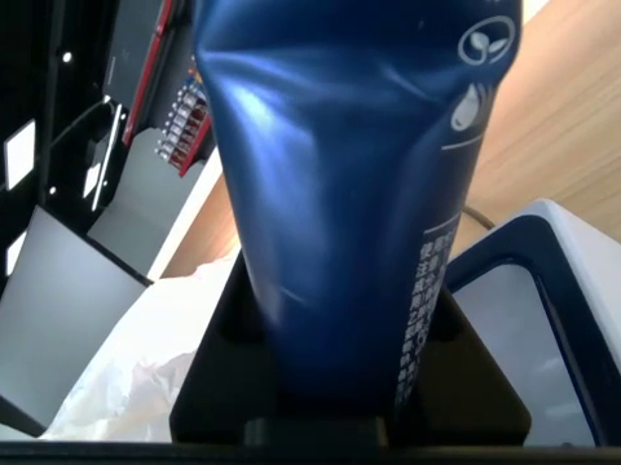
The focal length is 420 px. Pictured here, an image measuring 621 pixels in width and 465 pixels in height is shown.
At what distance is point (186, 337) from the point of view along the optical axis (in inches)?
14.71

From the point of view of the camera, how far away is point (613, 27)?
275 millimetres

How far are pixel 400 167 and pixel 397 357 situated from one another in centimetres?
3.3

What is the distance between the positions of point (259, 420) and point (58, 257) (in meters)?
0.71

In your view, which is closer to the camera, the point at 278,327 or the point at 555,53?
the point at 278,327

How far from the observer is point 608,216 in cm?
20.7

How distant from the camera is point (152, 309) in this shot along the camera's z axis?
368 mm

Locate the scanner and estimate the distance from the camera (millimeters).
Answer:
(588, 323), 115 millimeters

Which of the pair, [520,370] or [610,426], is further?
[520,370]

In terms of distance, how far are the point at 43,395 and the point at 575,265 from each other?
96.7 cm

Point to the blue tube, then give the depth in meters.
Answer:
(348, 181), 0.049 meters

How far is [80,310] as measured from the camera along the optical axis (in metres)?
0.70

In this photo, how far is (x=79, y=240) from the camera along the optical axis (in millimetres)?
635

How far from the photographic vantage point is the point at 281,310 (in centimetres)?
6.4

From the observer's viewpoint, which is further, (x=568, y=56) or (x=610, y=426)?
(x=568, y=56)

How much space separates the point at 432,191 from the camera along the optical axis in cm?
5.2

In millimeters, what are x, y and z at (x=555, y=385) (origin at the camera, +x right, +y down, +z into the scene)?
(65, 41, 114)

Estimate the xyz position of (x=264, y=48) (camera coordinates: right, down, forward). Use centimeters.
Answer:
(-0.5, -1.9, 4.4)

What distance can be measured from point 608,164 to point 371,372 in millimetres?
220
